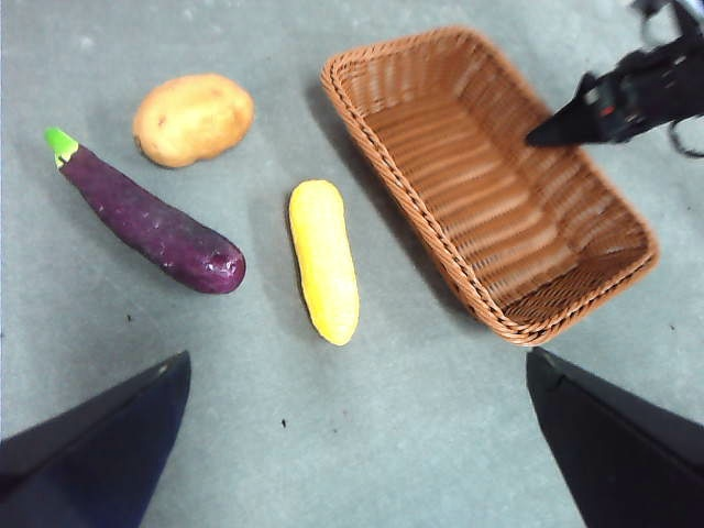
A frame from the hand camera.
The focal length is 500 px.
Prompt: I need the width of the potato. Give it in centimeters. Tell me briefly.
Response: Looks like 6.1 cm.

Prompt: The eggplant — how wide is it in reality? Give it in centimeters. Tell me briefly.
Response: Probably around 3.7 cm.

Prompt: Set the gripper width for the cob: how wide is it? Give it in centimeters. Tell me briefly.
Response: Around 4.1 cm across.

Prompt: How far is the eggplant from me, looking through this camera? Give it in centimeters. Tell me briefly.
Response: About 33.5 cm from the camera.

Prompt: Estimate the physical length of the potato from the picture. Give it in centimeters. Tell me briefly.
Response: Roughly 9.4 cm at its longest.

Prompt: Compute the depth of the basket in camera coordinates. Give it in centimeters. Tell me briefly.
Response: Depth: 48.7 cm.

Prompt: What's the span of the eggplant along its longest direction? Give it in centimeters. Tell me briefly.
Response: 15.4 cm or so.

